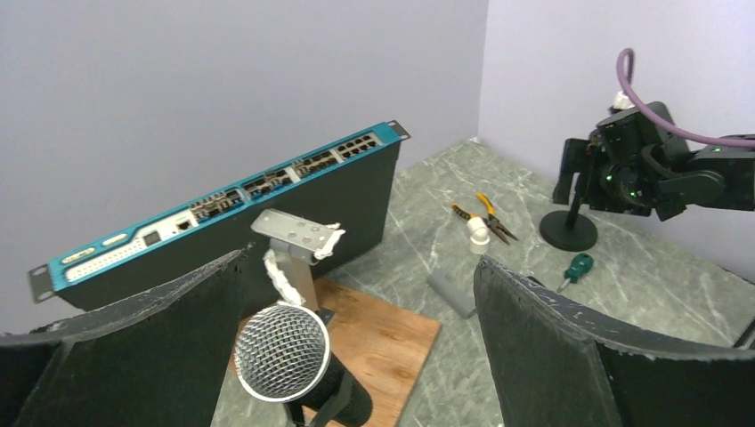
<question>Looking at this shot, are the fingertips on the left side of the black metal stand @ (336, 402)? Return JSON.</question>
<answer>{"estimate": false}</answer>
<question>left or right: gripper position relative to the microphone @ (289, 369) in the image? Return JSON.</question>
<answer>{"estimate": "right"}</answer>
